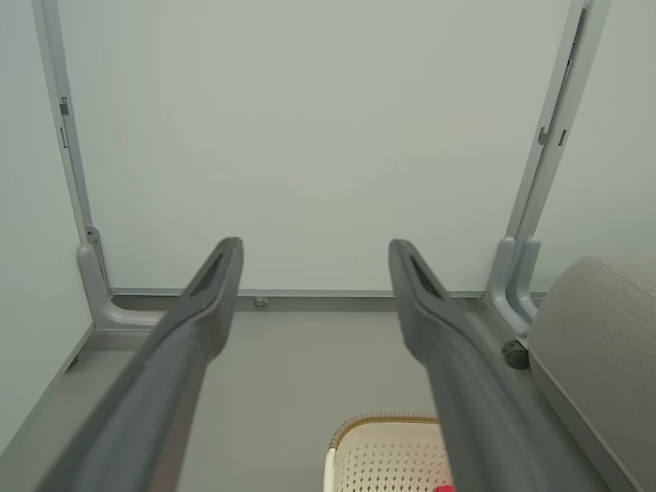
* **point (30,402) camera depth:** 510 mm
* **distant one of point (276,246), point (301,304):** Point (301,304)
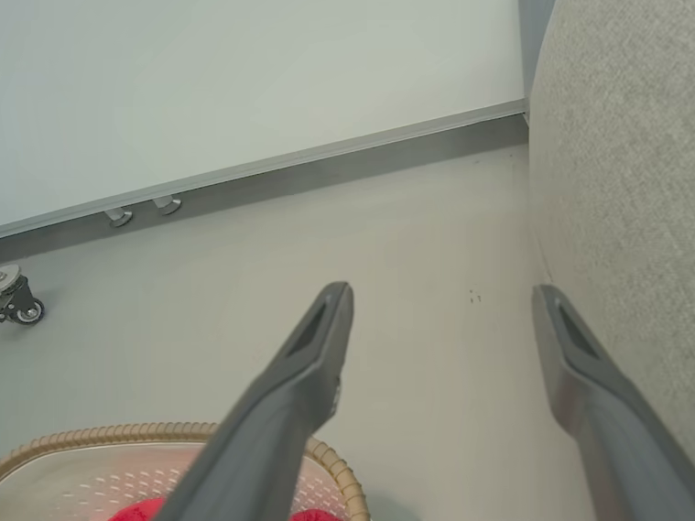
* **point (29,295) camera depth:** 669 mm
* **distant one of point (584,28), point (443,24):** Point (443,24)
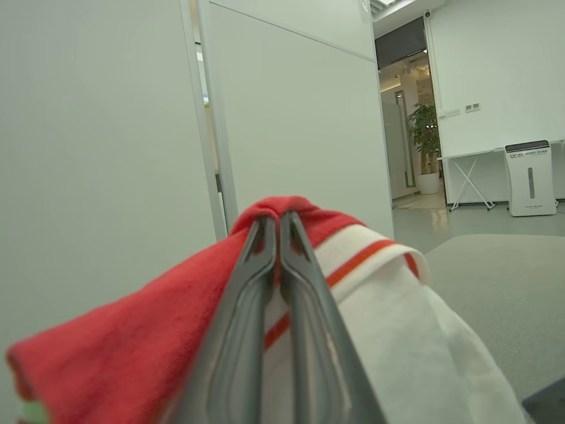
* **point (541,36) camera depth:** 2591 mm
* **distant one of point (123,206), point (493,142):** Point (493,142)
